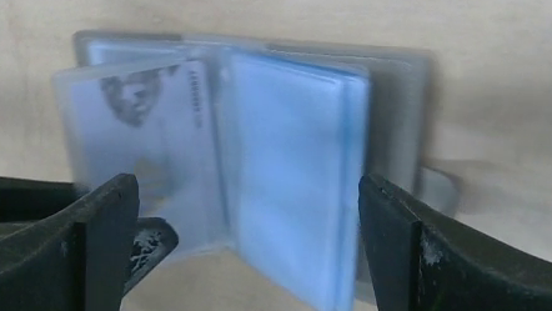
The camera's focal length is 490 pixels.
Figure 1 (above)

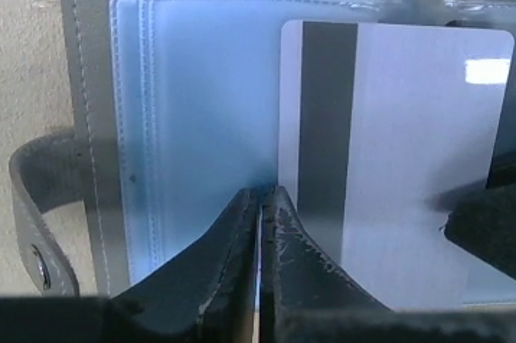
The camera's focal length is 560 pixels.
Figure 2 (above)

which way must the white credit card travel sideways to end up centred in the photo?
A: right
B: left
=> B: left
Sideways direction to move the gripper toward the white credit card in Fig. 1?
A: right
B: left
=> B: left
